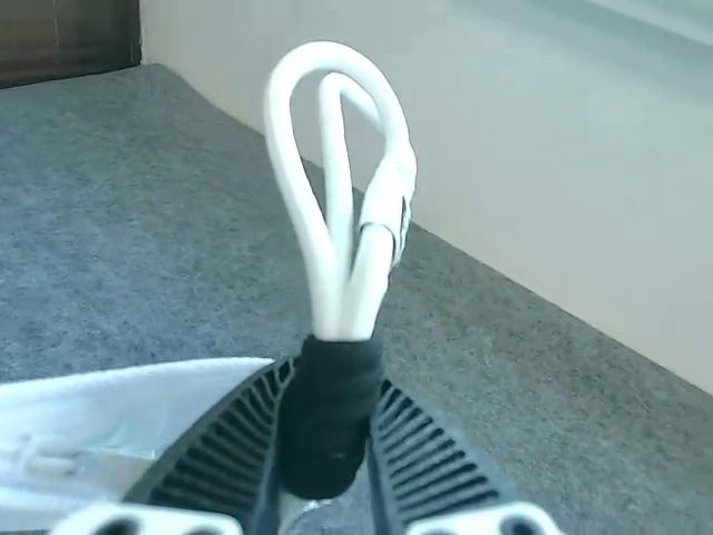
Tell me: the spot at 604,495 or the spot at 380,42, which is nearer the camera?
the spot at 604,495

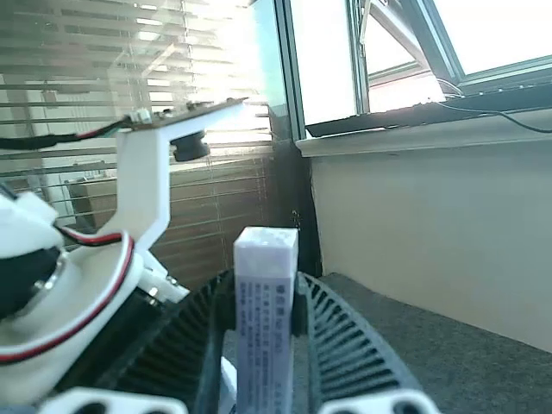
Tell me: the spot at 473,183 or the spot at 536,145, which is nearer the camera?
the spot at 536,145

